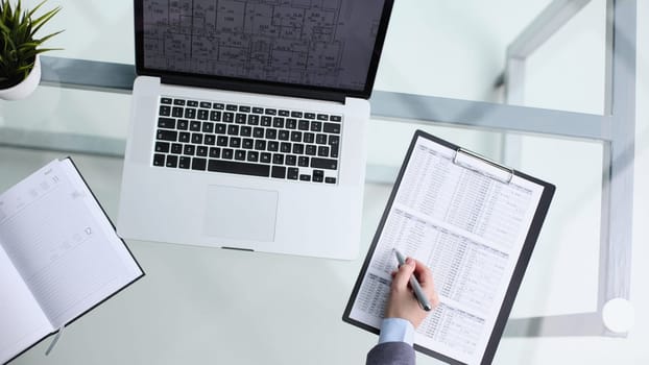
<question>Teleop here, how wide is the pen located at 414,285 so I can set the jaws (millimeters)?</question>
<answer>Around 12 millimeters across.</answer>
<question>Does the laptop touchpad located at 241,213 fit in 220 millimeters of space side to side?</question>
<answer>yes</answer>
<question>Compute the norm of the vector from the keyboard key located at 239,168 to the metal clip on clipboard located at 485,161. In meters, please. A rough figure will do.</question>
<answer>Looks like 0.38 meters.</answer>
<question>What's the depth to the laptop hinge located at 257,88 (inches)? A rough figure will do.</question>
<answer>The depth is 43 inches.</answer>
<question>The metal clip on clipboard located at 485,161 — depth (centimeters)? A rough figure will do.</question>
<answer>115 centimeters from the camera.</answer>
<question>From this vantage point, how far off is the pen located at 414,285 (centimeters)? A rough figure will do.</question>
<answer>It's about 109 centimeters away.</answer>
